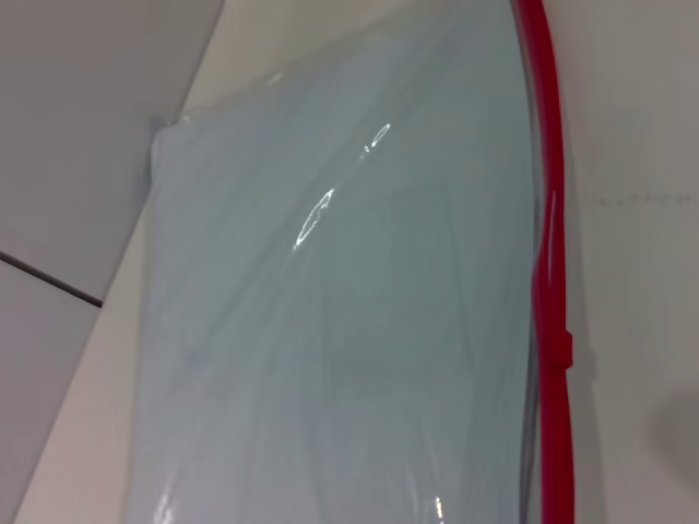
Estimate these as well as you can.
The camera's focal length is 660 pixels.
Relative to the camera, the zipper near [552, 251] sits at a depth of 24.7 centimeters.
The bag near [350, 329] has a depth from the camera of 27.3 centimeters.
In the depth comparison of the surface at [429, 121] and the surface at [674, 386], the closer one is the surface at [674, 386].
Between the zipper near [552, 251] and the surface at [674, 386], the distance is 6.3 centimeters.
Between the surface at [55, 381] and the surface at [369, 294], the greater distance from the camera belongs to the surface at [55, 381].
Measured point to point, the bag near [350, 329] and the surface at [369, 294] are 1.7 centimeters apart.
